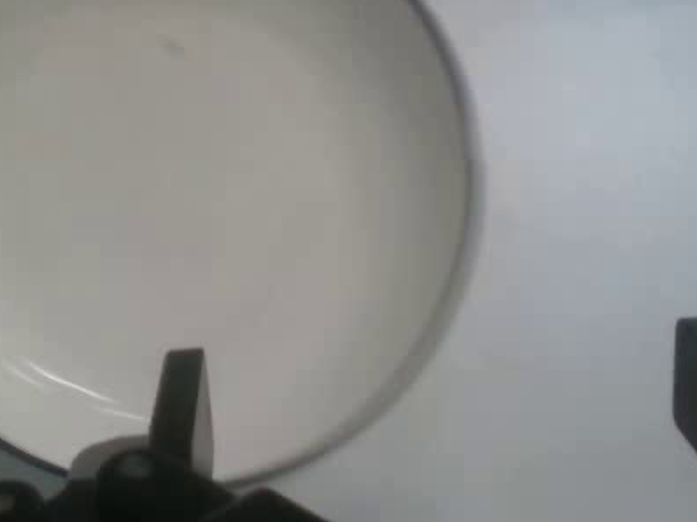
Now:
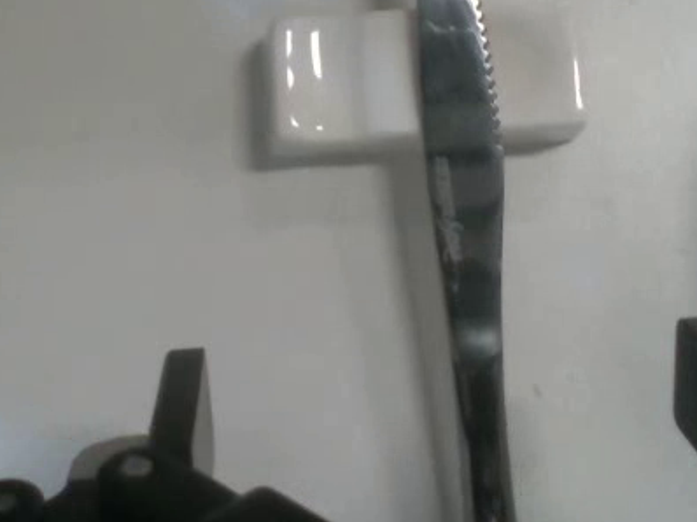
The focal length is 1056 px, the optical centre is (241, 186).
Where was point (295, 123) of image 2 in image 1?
out of view
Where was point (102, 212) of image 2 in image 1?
out of view
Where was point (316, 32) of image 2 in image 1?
out of view
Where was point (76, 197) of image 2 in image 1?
out of view
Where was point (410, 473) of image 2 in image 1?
out of view
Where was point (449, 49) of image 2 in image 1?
out of view
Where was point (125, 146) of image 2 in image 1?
out of view
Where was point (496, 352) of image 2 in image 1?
out of view
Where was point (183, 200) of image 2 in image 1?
out of view
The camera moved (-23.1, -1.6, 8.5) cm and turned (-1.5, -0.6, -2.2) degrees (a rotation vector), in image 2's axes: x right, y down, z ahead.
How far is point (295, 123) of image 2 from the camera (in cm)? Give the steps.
Same point in image 1: out of view, so can't triangulate
Depth by eye ≈ 24.1 cm
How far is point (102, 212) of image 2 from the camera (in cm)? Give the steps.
Same point in image 1: out of view, so can't triangulate
Depth by eye ≈ 25.3 cm
